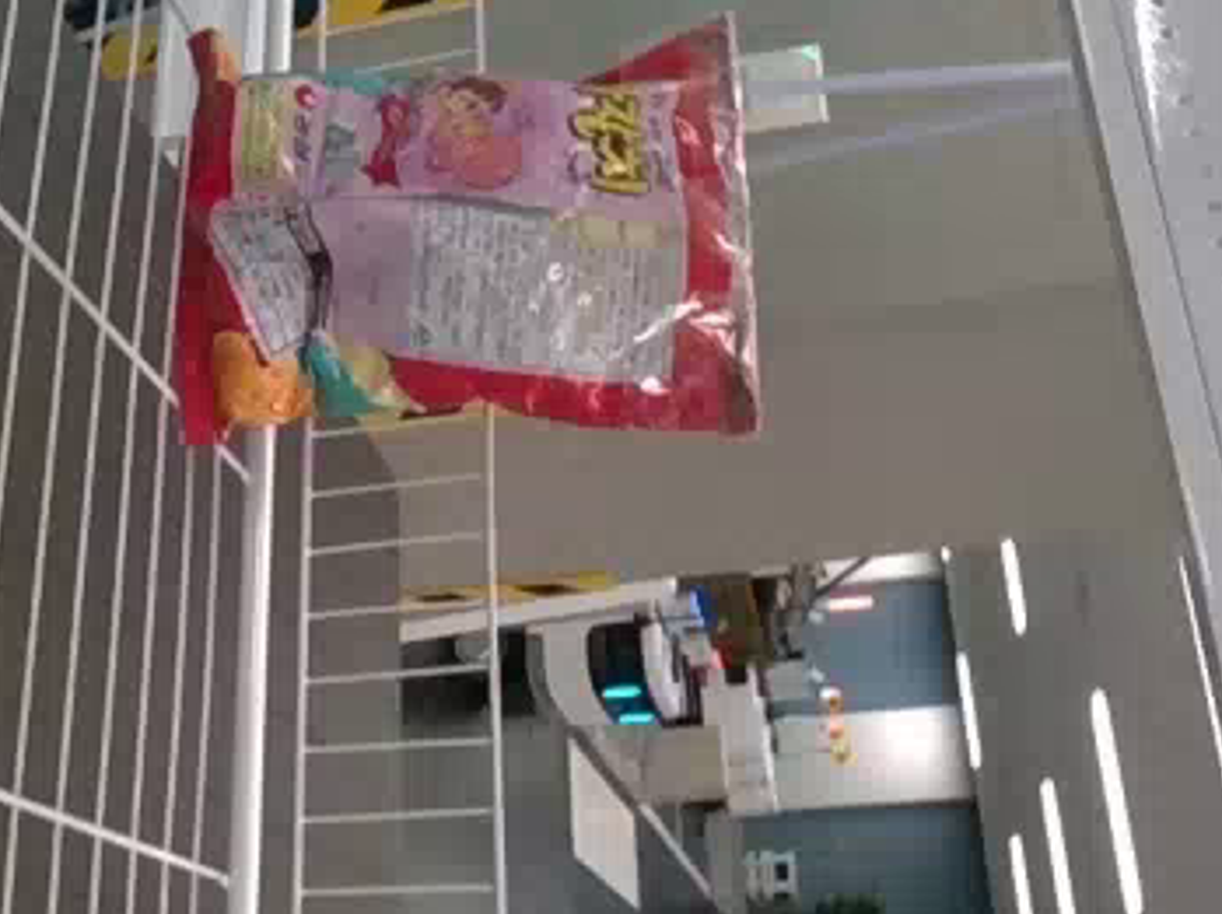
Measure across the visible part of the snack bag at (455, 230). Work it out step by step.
Physical size ≈ 21.0 cm
Endpoints: (184, 236), (748, 225)
Apparent size = √((748 - 184)² + (236 - 225)²) = 564 px
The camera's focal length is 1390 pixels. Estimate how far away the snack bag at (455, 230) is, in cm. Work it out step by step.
Distance from the camera = focal length · physical size / apparent size = 1390 · 21.0 / 564 = 51.8 cm
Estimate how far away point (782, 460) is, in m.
1.968
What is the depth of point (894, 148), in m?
1.682
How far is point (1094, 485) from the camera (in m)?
2.045
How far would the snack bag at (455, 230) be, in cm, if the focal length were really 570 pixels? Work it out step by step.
Distance from the camera = focal length · physical size / apparent size = 570 · 21.0 / 564 = 21.2 cm
